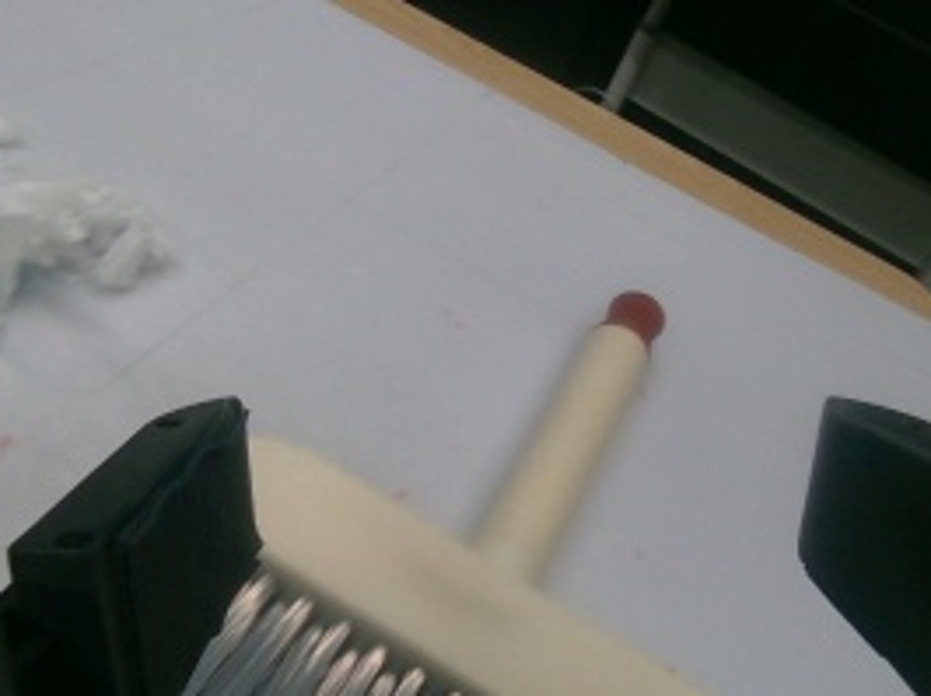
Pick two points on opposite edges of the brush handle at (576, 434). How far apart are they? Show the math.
Real span ≈ 2.2 cm
Endpoints: (543, 418), (602, 447)
Span in pixels = √((602 - 543)² + (447 - 418)²) = 66 px
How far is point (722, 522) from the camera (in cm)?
25.0
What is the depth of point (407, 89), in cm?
37.5
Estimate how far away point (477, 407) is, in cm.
24.8
